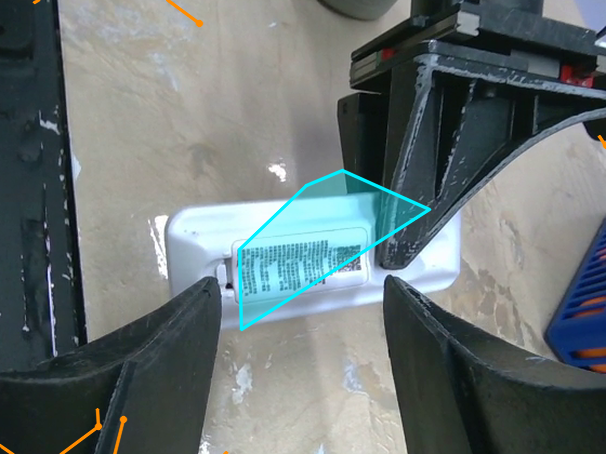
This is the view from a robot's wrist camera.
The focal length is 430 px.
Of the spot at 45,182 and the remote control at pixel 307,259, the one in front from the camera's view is the remote control at pixel 307,259.
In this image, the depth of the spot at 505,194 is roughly 39.5 centimeters.
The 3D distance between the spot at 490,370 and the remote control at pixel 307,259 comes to 9.9 centimeters.
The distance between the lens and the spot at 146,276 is 22.0 centimeters.
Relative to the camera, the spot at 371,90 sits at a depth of 20.0 centimeters.
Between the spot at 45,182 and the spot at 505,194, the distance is 36.7 centimeters.
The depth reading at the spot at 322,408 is 24.1 centimeters.
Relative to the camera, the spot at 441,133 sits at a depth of 17.1 centimeters.
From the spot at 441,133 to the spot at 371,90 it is 4.6 centimeters.
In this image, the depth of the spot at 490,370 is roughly 7.0 centimeters.
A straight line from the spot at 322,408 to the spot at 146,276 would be 12.2 centimeters long.
